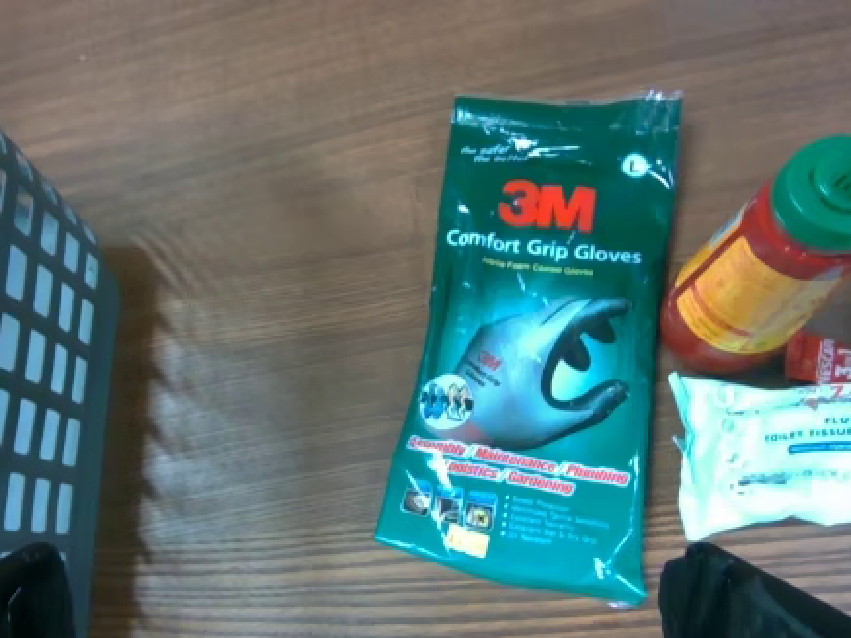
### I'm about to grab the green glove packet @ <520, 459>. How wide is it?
Roughly 4.9 in.

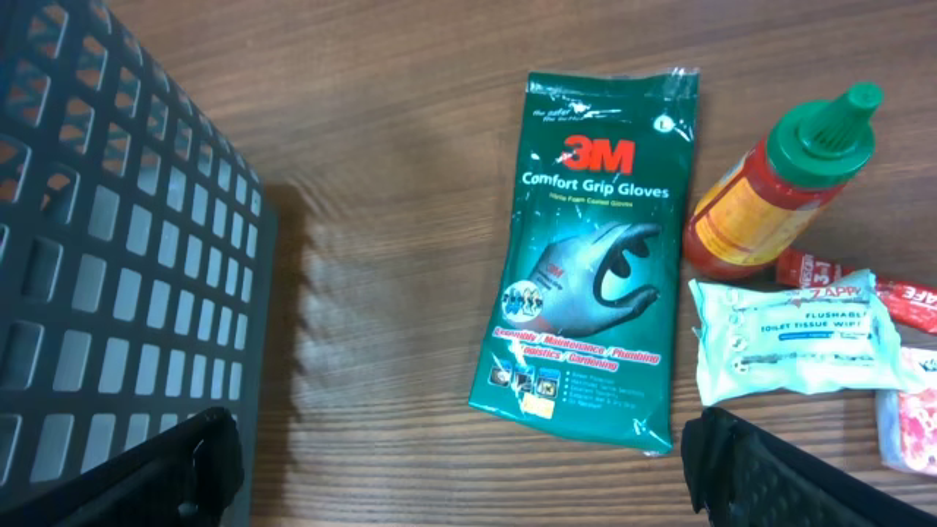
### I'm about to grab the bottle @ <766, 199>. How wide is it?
Roughly 1.8 in.

